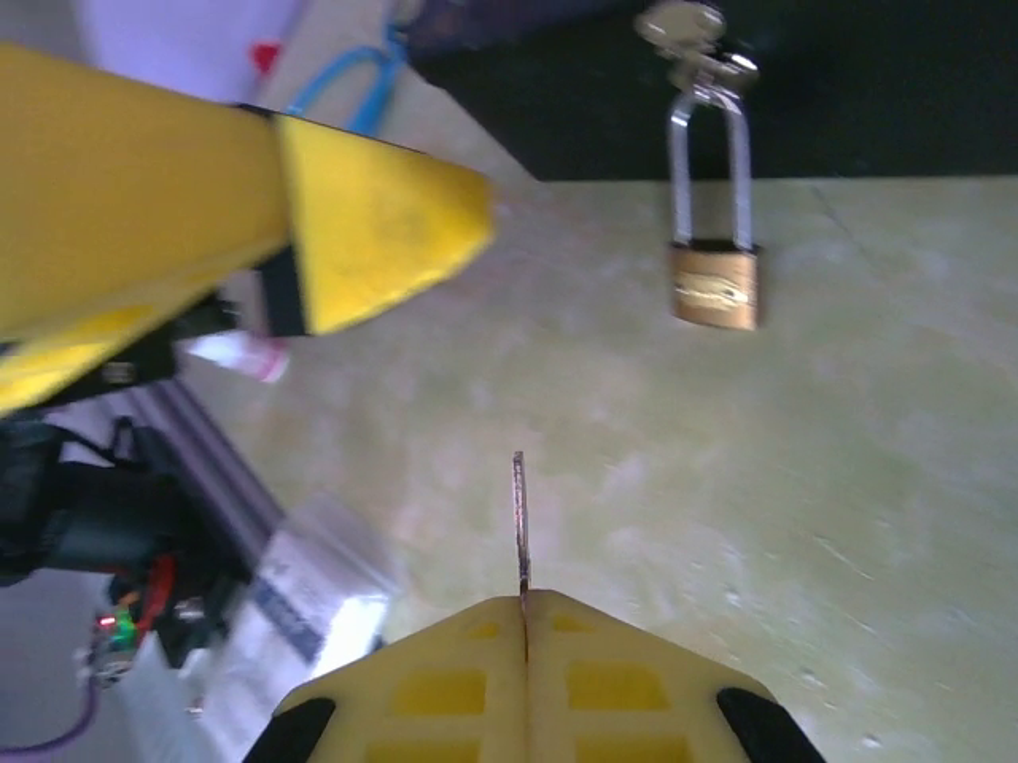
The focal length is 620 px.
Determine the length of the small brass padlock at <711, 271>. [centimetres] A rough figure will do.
7 cm
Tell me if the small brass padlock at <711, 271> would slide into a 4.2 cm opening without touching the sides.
Yes
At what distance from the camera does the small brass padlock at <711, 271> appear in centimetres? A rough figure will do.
19 cm
